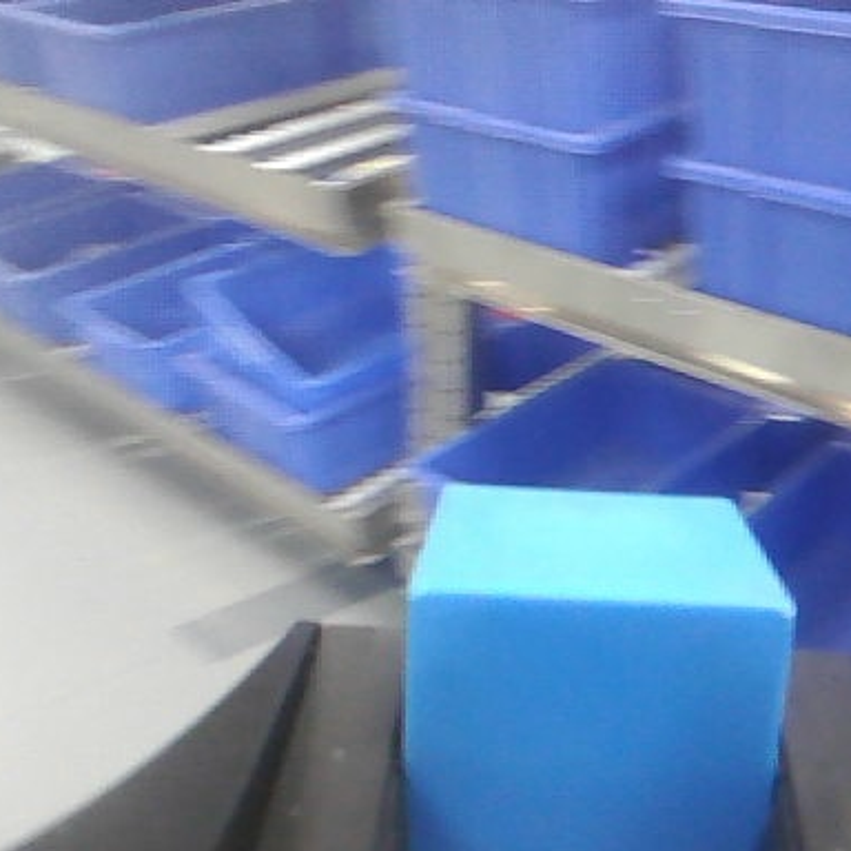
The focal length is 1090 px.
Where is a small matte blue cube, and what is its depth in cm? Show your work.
Location: (603, 637)
Edges: (409, 701), (781, 720)
Span in the image = sqrt((781 - 409)**2 + (720 - 701)**2) = 372 px
Physical span ~ 3.4 cm
Distance = focal length * physical span / span in the image = 1090 * 3.4 / 372 = 10.0 cm
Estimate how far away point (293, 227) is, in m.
1.714
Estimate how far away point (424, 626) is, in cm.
9.8
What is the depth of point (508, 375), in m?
2.113
